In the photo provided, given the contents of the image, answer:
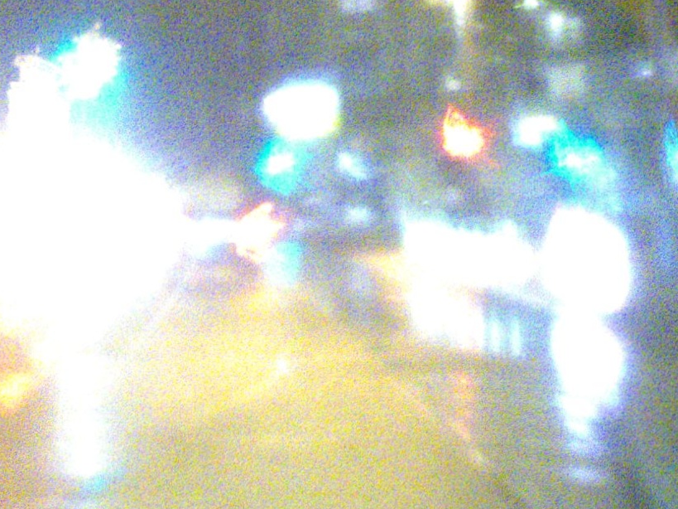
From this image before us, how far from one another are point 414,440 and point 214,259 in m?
31.2

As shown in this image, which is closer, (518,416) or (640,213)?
(640,213)

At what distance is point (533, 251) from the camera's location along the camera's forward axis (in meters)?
39.4

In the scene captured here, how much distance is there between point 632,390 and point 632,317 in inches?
33.4

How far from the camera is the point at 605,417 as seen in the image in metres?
35.3

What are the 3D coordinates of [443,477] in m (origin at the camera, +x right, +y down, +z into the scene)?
(0.55, 1.18, 15.08)

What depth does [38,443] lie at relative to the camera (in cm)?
1734

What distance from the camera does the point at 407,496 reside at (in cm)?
1437

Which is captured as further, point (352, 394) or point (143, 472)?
point (352, 394)

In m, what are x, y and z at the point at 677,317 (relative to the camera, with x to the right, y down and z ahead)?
(4.44, 0.81, 37.34)

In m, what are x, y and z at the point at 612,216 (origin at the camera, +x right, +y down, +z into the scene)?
(3.40, -0.47, 35.42)

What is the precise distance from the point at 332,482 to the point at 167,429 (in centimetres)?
305

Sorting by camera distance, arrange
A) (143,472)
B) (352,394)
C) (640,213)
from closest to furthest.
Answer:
(143,472) < (352,394) < (640,213)

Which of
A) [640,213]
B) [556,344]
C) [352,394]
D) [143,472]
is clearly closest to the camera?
[143,472]

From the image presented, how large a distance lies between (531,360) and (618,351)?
4.19 m

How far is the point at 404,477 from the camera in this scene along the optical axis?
595 inches

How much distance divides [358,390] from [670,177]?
1237 cm

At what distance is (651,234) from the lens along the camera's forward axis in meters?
33.3

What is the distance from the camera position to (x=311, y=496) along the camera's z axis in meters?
14.0

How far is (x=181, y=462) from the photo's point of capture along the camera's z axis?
15928 millimetres

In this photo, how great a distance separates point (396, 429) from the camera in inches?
704

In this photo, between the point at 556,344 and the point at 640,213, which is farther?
the point at 556,344

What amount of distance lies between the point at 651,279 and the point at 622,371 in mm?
2391
